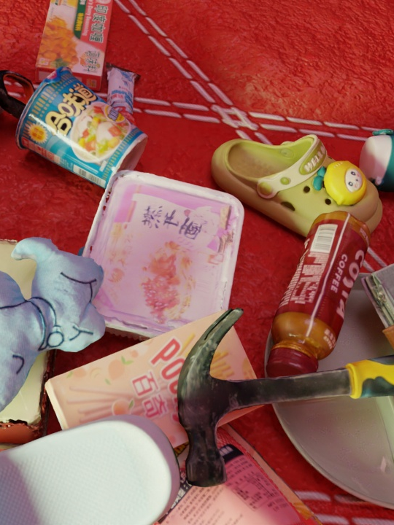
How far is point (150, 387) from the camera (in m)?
0.508
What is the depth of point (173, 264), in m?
0.598
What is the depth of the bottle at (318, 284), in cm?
60.0
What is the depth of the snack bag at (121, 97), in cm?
77.2
